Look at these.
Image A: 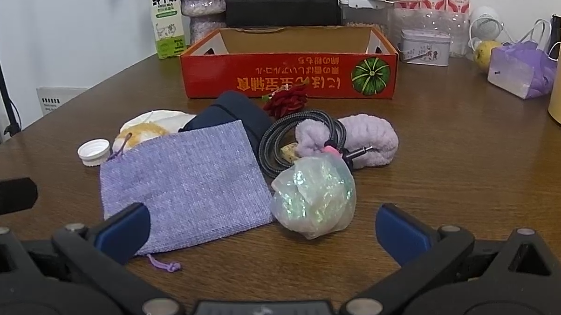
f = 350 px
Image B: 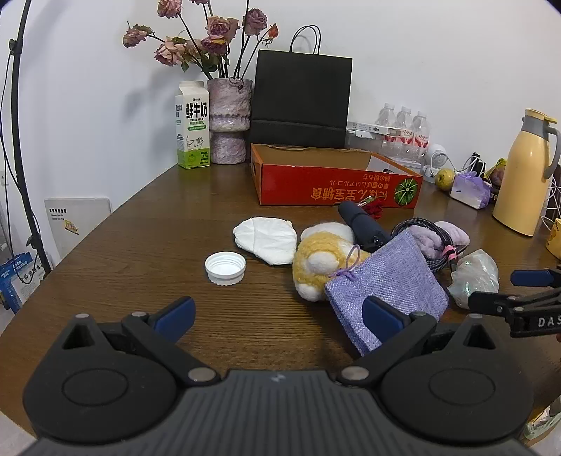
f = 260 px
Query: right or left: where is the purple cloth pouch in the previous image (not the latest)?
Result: Right.
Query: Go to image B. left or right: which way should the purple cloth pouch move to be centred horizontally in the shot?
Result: Left.
